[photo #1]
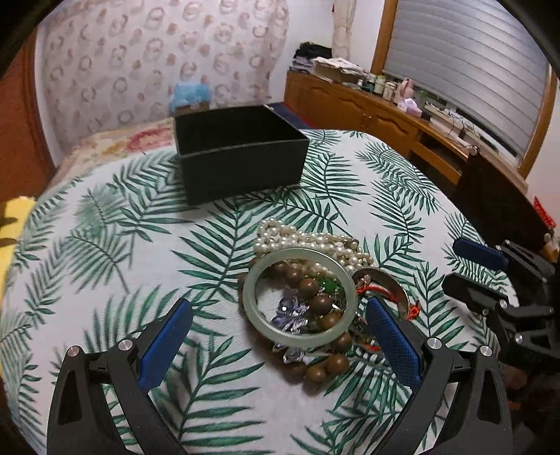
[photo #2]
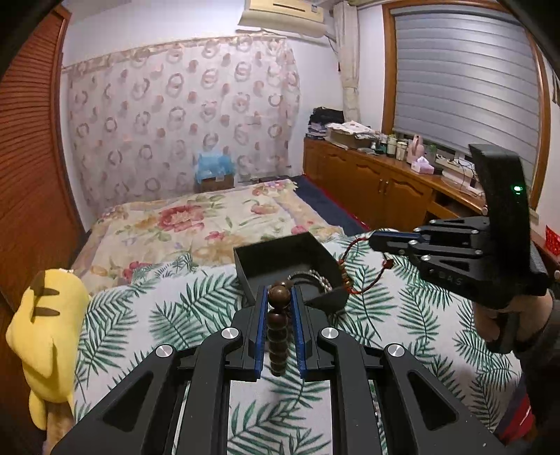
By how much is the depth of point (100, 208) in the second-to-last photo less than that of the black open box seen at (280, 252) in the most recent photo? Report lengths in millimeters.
166mm
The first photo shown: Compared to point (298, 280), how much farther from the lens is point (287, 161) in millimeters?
66mm
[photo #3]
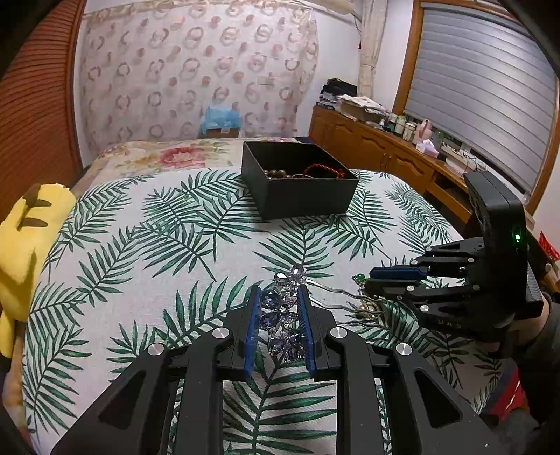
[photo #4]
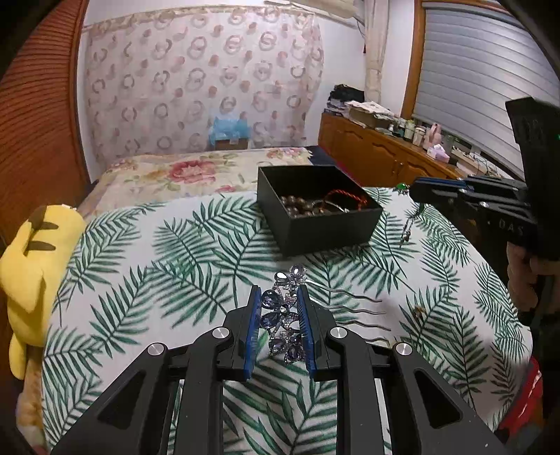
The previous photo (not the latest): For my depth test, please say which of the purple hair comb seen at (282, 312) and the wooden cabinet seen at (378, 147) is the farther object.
the wooden cabinet
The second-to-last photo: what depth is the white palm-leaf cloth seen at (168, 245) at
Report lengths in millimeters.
206mm
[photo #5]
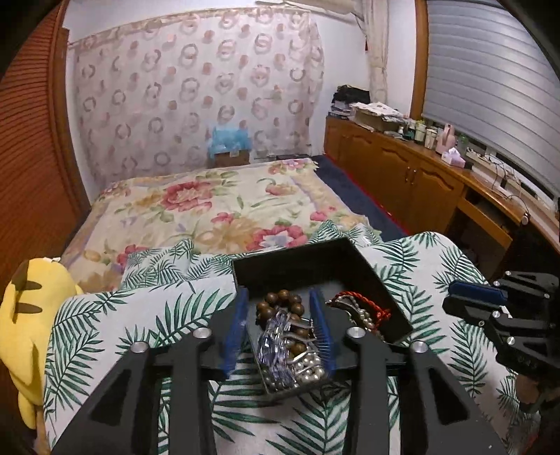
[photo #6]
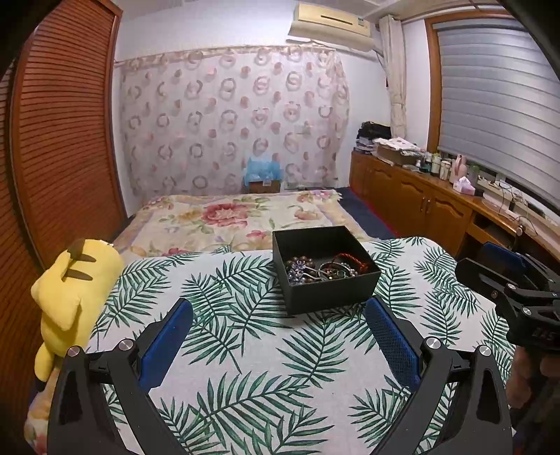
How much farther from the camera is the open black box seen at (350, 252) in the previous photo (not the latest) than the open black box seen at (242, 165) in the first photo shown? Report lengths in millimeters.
35mm
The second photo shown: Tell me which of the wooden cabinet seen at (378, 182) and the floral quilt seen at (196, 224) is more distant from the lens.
the wooden cabinet
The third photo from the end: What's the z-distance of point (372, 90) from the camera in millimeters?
1627mm
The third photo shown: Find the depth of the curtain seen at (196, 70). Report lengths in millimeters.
1385mm
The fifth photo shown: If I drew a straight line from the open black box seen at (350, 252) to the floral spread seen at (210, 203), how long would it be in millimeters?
821mm
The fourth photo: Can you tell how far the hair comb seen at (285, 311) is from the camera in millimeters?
120mm
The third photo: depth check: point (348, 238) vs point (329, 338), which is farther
point (348, 238)
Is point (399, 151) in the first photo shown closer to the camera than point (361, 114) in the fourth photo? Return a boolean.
true
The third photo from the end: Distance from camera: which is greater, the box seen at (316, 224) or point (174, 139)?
point (174, 139)
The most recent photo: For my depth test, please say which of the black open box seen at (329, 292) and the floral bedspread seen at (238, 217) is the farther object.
the floral bedspread
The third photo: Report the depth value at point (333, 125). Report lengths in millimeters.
1840mm
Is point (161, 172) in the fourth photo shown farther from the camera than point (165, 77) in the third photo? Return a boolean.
false
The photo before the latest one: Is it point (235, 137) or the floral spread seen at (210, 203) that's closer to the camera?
the floral spread seen at (210, 203)
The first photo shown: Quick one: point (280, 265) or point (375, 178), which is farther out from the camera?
point (375, 178)
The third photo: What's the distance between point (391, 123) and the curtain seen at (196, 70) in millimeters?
1814mm
